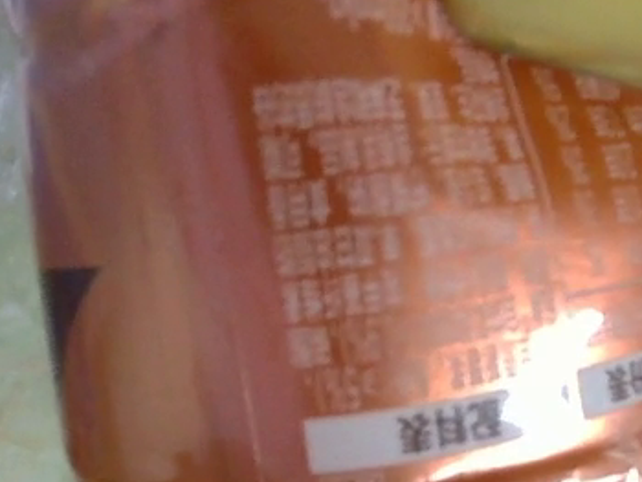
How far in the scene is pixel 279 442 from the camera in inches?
1.95

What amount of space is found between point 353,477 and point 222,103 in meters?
0.027

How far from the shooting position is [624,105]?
0.054m

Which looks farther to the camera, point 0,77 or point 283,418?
point 0,77

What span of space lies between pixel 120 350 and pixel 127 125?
0.64 inches

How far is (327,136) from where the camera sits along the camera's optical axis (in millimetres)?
49

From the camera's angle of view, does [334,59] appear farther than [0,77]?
No

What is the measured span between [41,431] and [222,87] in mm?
288

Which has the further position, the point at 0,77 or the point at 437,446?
the point at 0,77

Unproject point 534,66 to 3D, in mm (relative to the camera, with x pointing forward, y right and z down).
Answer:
(52, 16, -13)

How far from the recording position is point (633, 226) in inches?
2.16

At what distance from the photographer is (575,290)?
52mm

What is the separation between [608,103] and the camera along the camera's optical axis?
5.4 centimetres

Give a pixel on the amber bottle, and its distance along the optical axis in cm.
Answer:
(364, 317), 4.8 cm

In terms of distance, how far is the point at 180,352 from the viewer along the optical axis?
0.052 meters

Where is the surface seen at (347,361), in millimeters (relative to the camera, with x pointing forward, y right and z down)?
(49, 2, 8)

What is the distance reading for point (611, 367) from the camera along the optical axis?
5.3 centimetres
